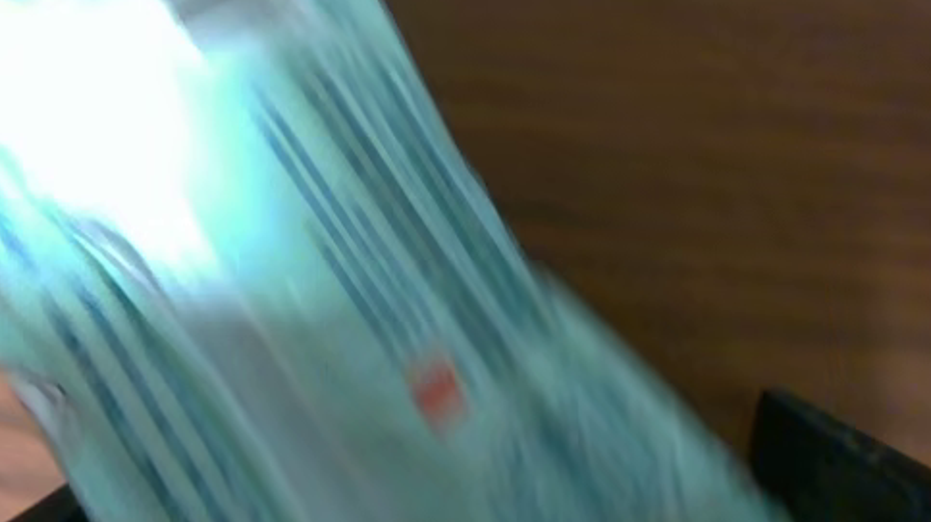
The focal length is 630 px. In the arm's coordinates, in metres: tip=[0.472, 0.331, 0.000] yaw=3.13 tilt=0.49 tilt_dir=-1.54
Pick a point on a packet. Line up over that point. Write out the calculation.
Packet: at (157, 180)
Going straight down, the gripper lands at: (447, 463)
Offset right in the picture ≈ -0.038 m
Offset up in the picture ≈ 0.041 m
Picture right, in the arm's axes = (cos(yaw), sin(yaw)) = (cos(3.13), sin(3.13)) = (-1.000, 0.012)
Picture up, in the arm's axes = (-sin(yaw), cos(yaw)) = (-0.012, -1.000)
Move = offset right × picture right + offset up × picture up = -0.038 × (-1.000, 0.012) + 0.041 × (-0.012, -1.000) = (0.038, -0.041) m
Goal = tip + move = (0.472, 0.331) + (0.038, -0.041) = (0.510, 0.290) m
Distance to move = √(0.038² + (-0.041)²) = 0.056 m
Lined up before the move (within 0.02 m)? 0.056 ≥ 0.02, so no
